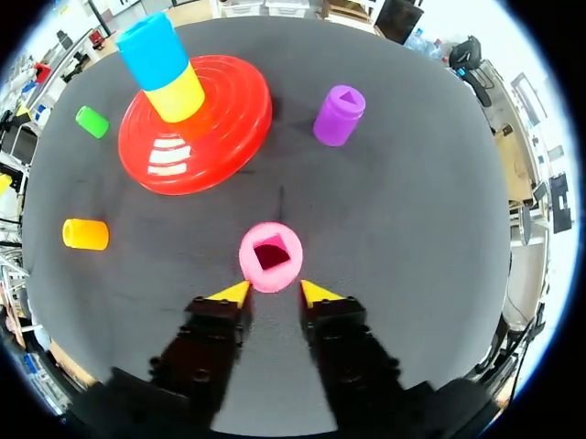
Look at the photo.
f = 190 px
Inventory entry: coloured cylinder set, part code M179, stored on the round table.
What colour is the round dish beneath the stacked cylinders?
The round dish is red.
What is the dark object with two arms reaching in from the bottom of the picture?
It is a two-fingered gripper.
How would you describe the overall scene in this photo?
Several brightly coloured cylinders are spread over a dark grey round-edged table, and some of them are stacked on a round dish. A cluttered room with equipment and furniture is visible around the table's edges.
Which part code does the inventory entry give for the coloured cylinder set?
The part code given is M179.
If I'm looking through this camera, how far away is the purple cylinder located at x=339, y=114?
Approx. 12.8 cm.
